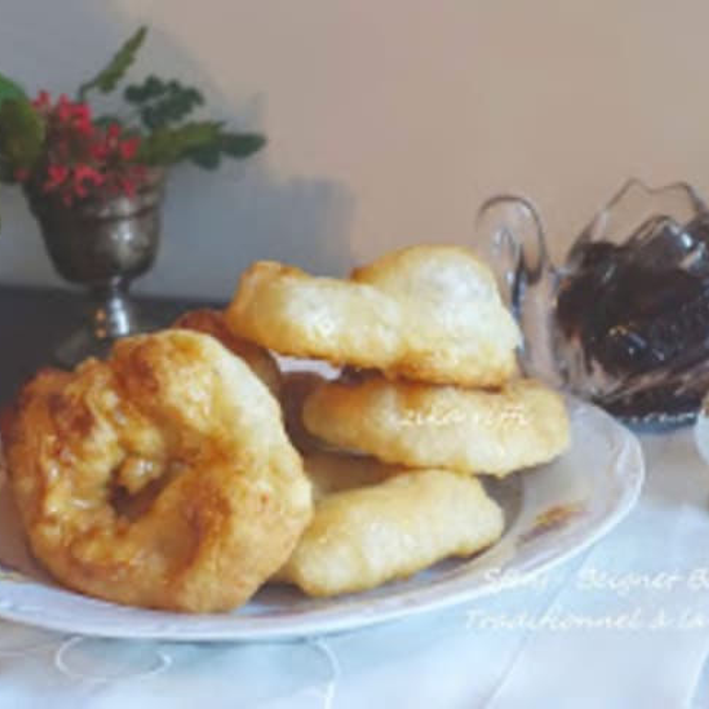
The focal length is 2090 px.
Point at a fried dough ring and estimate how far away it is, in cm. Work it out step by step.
Pixel: (146, 449)
Edge pixels: (3, 417), (300, 531)
Size in the image = sqrt((300 - 3)^2 + (531 - 417)^2) = 318 px
Real size: about 10.5 cm
Depth = focal length * real size / size in the image = 2090 * 10.5 / 318 = 69.0 cm
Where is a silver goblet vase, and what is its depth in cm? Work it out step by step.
Pixel: (102, 259)
Edge pixels: (93, 355), (109, 198)
Size in the image = sqrt((109 - 93)^2 + (355 - 198)^2) = 158 px
Real size: about 8.1 cm
Depth = focal length * real size / size in the image = 2090 * 8.1 / 158 = 107.1 cm
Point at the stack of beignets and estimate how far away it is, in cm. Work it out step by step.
Pixel: (236, 465)
Edge pixels: (18, 509), (536, 382)
Size in the image = sqrt((536 - 18)^2 + (509 - 382)^2) = 533 px
Real size: about 18.2 cm
Depth = focal length * real size / size in the image = 2090 * 18.2 / 533 = 71.4 cm
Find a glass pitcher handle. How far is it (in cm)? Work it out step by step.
Pixel: (520, 270)
Edge pixels: (501, 195), (544, 374)
Size in the image = sqrt((544 - 501)^2 + (374 - 195)^2) = 184 px
Real size: about 7.6 cm
Depth = focal length * real size / size in the image = 2090 * 7.6 / 184 = 86.3 cm
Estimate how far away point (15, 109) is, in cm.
103.0
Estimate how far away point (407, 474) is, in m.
0.72
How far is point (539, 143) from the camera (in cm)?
97.3
